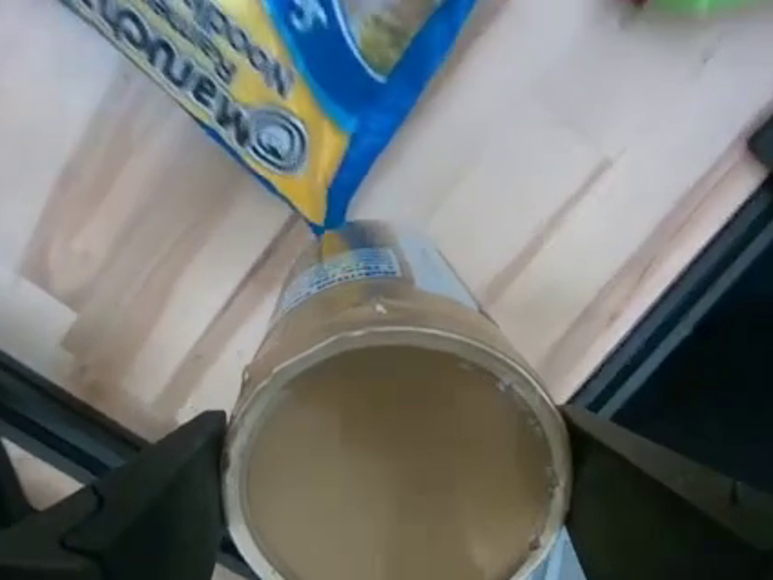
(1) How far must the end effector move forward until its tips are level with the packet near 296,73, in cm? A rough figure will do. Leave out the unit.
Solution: 9
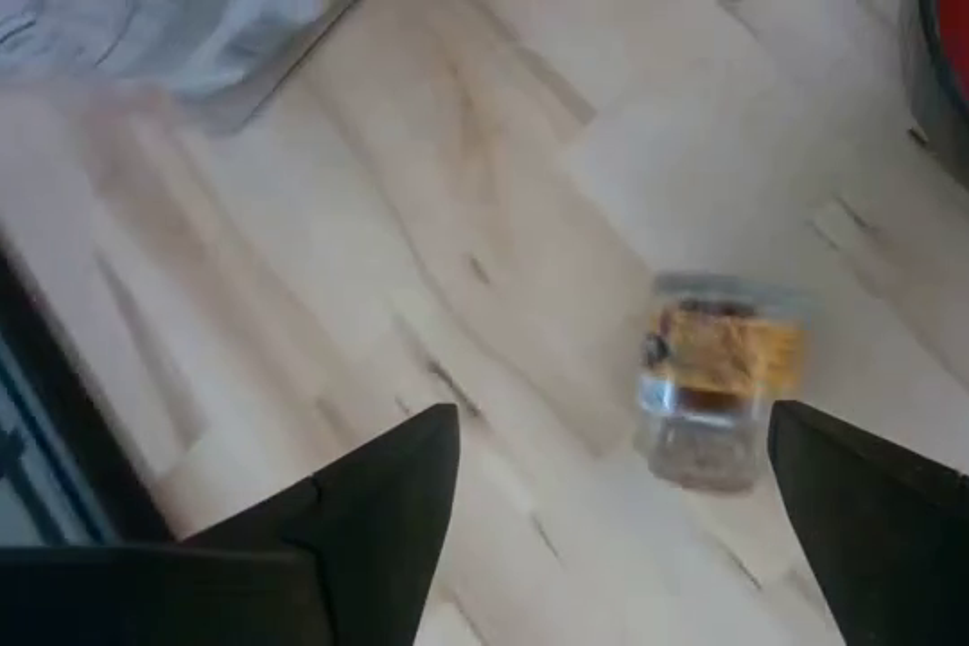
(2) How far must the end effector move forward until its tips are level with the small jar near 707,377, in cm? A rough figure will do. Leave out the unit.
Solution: 4
